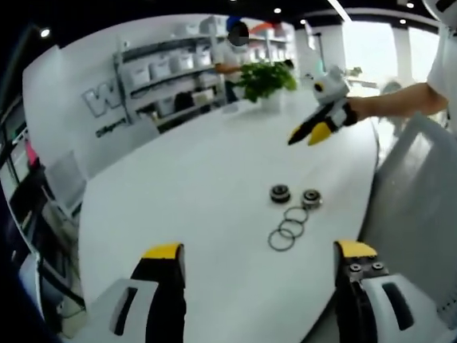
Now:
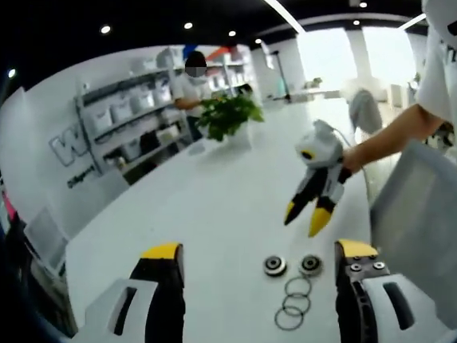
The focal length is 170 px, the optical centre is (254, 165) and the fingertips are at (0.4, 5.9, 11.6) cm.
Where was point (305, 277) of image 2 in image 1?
[305, 207]
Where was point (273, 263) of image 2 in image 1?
[280, 190]
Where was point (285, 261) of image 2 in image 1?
[290, 191]
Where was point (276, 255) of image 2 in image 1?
[283, 184]
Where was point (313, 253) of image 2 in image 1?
[315, 188]
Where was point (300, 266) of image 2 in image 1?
[302, 196]
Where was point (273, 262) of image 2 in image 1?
[280, 188]
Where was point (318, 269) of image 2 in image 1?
[317, 201]
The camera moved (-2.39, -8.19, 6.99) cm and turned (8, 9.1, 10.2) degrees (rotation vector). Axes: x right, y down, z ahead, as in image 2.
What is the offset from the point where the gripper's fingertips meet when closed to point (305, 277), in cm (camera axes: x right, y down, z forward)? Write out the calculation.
Same point in image 1: (305, 207)
Lens distortion: too large to triangulate
Depth: about 23.7 cm
Right of the camera: about 8.8 cm
Down from the camera: about 19.2 cm
Offset = (right, down, depth) - fingertips = (8.8, 19.2, 23.7) - (0.4, 5.9, 11.6) = (8.4, 13.3, 12.1) cm
Between the fingers? no
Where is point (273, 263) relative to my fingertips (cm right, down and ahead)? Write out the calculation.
Same point in image 1: (280, 190)
Lens distortion: too large to triangulate
Depth: about 26.4 cm
Right of the camera: about 3.3 cm
Down from the camera: about 17.4 cm
Offset = (right, down, depth) - fingertips = (3.3, 17.4, 26.4) - (0.4, 5.9, 11.6) = (2.9, 11.5, 14.8) cm
Between the fingers? no
